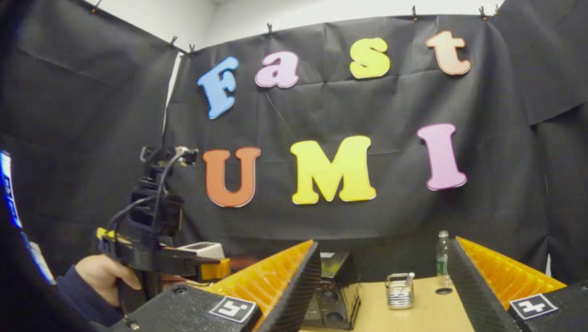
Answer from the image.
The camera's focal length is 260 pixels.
Input: How far from the camera would you say point (407, 1) is? Report lengths in inches. Number only.
Output: 60.0
Input: Can you tell if the oven located at (334, 298) is closer to the camera than point (215, 84)?
Output: Yes.
Input: Is point (265, 233) at less than 22 in from the camera?
Output: No.
Input: Could you estimate how far point (236, 24) is from the camera? Report lengths in inches. Number only.
Output: 91.1
